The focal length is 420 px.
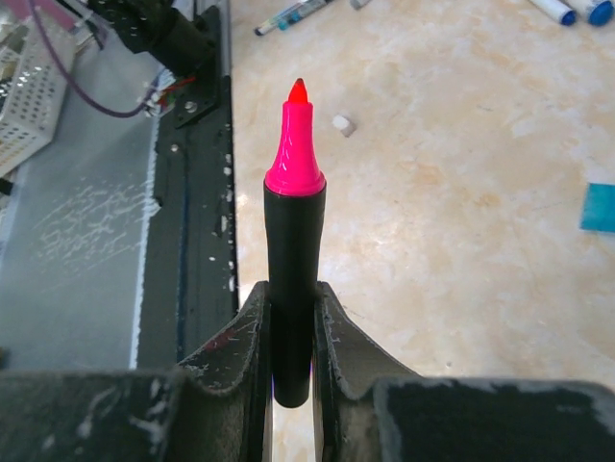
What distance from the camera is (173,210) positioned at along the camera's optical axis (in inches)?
17.47

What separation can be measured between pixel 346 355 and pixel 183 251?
1.157 feet

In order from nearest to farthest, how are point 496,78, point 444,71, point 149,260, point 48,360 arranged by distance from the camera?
1. point 496,78
2. point 444,71
3. point 149,260
4. point 48,360

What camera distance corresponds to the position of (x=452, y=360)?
0.24 m

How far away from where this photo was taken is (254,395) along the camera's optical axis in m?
0.07

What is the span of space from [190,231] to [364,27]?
26.1 centimetres

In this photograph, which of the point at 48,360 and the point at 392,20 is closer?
the point at 392,20

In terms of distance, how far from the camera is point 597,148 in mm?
242

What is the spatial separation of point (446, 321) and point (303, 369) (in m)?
0.15

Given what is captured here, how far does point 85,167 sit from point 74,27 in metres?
0.44

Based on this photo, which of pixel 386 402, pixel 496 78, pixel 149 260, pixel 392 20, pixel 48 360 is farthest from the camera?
pixel 48 360

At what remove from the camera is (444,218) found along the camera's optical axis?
10.96 inches

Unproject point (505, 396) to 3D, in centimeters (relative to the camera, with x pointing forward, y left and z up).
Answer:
(3.4, -1.6, -1.4)

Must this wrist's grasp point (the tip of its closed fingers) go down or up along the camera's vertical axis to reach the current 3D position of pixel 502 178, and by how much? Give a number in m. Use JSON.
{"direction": "up", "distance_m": 0.055}

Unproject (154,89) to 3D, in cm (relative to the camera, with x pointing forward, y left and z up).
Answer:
(57.8, 21.4, 19.7)

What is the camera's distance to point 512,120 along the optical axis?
277 mm

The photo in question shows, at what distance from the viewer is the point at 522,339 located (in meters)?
0.23

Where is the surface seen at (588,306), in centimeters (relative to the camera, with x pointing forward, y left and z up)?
(21.5, -14.7, -3.9)

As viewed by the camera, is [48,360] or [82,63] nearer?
[48,360]

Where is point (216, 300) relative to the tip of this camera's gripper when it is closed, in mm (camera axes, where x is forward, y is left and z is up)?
(214, 75, -39)

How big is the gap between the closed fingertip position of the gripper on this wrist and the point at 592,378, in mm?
163

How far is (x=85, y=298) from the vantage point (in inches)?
18.63

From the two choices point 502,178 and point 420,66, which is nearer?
point 502,178

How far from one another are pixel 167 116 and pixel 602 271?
48.7cm

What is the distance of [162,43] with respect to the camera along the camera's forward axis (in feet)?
1.57

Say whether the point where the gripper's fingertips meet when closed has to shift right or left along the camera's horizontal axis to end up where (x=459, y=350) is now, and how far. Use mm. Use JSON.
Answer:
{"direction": "right", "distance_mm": 93}

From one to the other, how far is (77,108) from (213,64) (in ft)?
1.16
